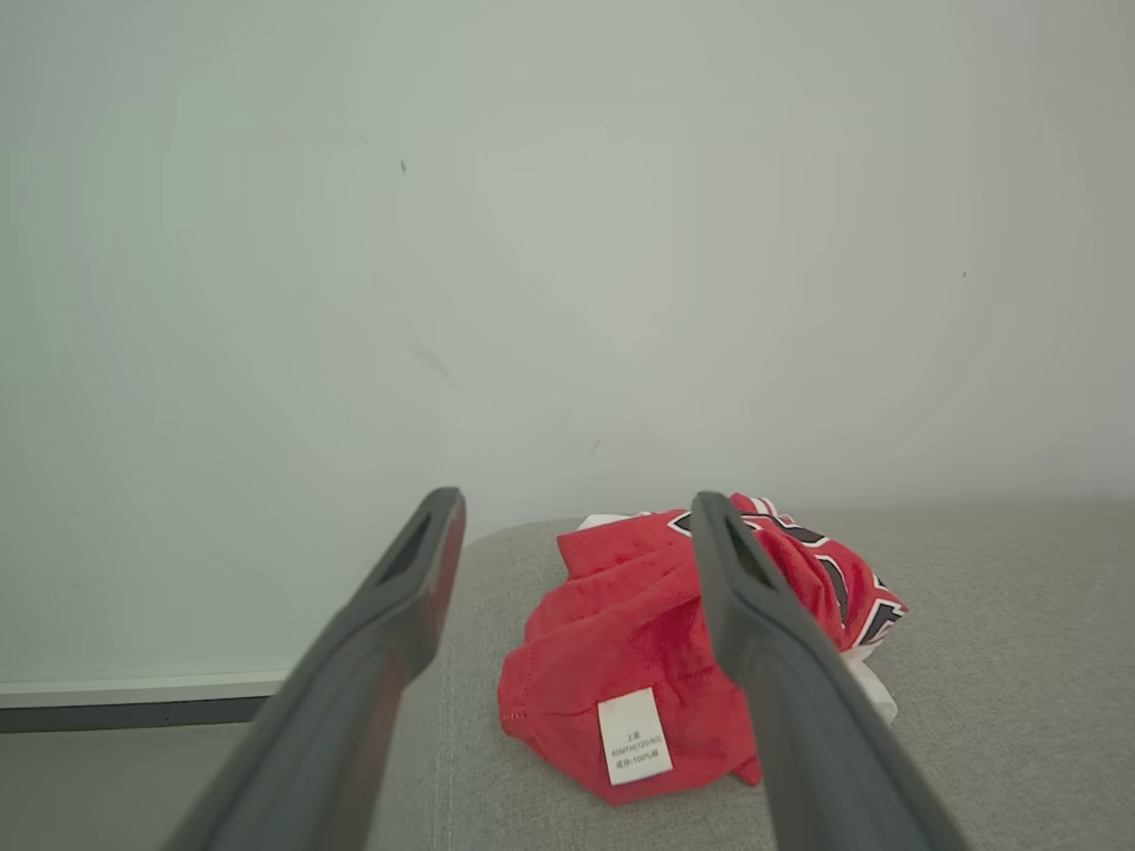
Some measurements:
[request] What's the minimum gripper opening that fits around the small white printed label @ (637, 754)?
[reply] approx. 2.5 cm
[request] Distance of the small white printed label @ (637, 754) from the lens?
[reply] approx. 23.2 cm
